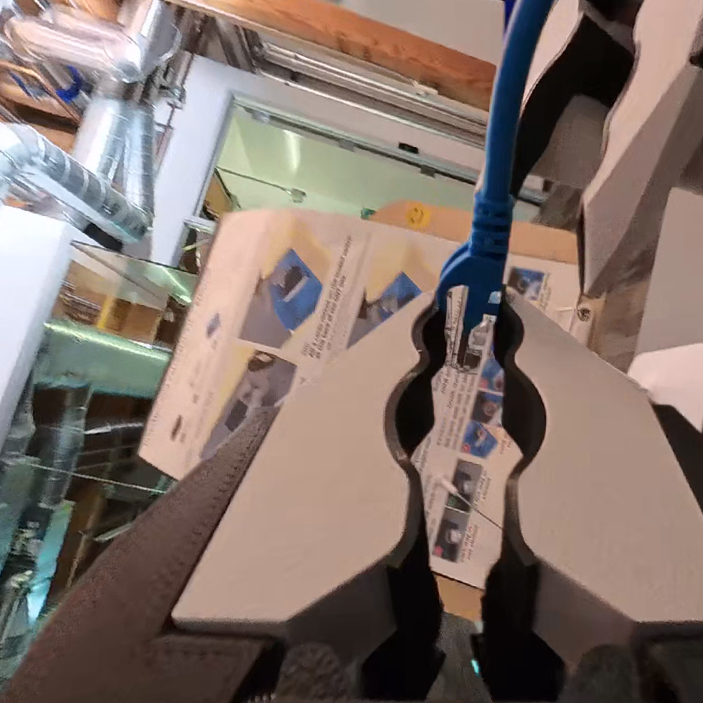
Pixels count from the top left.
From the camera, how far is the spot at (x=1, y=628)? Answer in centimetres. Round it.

Seen from the camera, the spot at (x=1, y=628) lies at a depth of 405cm.

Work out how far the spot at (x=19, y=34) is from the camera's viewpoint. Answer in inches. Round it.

The camera is separated from the spot at (x=19, y=34) by 126in.

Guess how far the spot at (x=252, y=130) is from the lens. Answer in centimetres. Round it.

The distance from the camera to the spot at (x=252, y=130) is 465cm.

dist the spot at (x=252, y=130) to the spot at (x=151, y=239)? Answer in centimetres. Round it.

distance from the spot at (x=252, y=130) to the spot at (x=151, y=239) is roughly 118cm

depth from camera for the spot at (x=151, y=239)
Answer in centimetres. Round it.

The depth of the spot at (x=151, y=239) is 419cm.

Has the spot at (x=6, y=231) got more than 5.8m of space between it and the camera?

no

